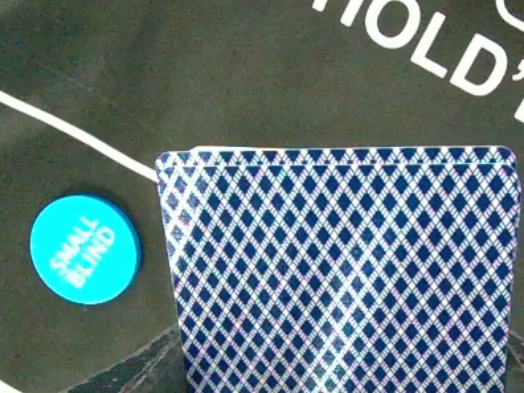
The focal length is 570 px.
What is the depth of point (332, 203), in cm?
10.1
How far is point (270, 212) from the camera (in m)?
0.10
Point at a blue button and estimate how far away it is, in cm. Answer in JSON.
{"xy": [85, 245], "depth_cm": 25.6}
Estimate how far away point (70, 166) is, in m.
0.25
